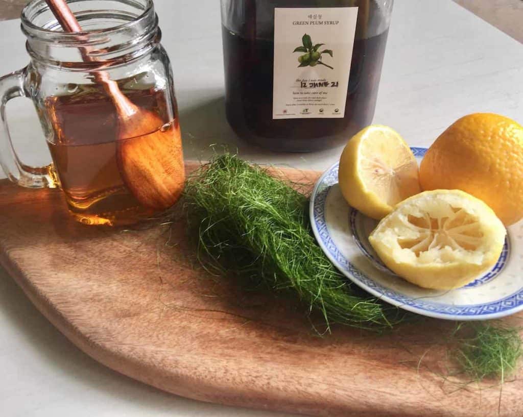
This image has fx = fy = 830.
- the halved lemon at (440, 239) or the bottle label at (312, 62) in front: The halved lemon
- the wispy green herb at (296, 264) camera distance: 479 millimetres
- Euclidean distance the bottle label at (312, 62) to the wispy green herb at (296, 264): 139 millimetres
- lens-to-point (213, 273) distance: 495 millimetres
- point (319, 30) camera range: 518 millimetres
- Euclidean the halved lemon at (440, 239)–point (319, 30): 154 millimetres
